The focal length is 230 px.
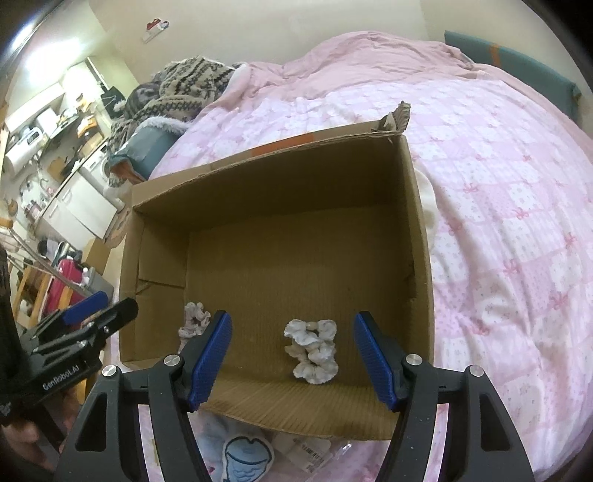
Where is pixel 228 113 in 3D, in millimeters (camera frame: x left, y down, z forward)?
(231, -498, 654)

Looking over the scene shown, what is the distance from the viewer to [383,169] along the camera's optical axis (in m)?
0.154

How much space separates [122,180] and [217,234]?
0.716 meters

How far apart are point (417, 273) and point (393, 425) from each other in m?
0.093

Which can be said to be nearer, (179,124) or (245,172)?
(245,172)

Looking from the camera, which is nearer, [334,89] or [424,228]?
[424,228]

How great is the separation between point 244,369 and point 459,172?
390mm

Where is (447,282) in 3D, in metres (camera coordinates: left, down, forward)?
(-0.165, 0.028, 0.206)

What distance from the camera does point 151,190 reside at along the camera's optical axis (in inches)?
9.56

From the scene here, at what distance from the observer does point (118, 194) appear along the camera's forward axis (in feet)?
2.257

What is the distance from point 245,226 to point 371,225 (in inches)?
5.69

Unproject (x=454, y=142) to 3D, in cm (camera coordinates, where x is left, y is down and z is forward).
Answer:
(-28.6, -20.4, 29.4)

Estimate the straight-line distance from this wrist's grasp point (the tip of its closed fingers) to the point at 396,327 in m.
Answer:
0.108

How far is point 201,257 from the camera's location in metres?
0.287

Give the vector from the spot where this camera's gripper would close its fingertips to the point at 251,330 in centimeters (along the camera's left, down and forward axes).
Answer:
(4.8, 4.2, 10.5)

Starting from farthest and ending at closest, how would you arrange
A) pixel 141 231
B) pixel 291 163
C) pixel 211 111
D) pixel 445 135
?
1. pixel 211 111
2. pixel 445 135
3. pixel 141 231
4. pixel 291 163

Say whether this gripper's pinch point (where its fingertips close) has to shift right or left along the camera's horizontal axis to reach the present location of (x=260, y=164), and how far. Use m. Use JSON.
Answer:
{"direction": "left", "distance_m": 0.026}

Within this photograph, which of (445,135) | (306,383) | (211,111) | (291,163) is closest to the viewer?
(291,163)

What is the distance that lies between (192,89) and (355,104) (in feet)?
1.907

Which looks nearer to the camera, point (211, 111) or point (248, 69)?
point (211, 111)

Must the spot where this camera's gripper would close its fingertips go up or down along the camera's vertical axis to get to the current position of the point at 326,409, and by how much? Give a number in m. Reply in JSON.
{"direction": "down", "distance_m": 0.071}

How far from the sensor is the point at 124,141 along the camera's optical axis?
0.554 metres

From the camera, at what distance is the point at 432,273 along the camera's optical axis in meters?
0.217

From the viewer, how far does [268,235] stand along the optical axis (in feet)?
0.832

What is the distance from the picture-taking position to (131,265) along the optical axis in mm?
211

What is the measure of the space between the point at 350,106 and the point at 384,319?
0.528 metres

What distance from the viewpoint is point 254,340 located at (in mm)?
229
